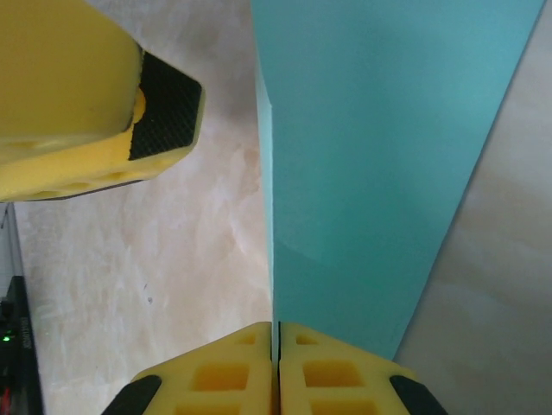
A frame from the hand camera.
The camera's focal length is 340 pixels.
Question: Estimate the distance between the camera and the paper near 380,156. Roughly is fine. Don't use digits.
Answer: Ten centimetres

Question: Estimate the distance between the camera and the spot at pixel 340,25. Roughly is fine. Don't use digits.
Answer: Twelve centimetres

Question: Estimate the distance between the camera and the spot at pixel 377,186. Roughly is fine. Don't use digits.
Answer: Ten centimetres

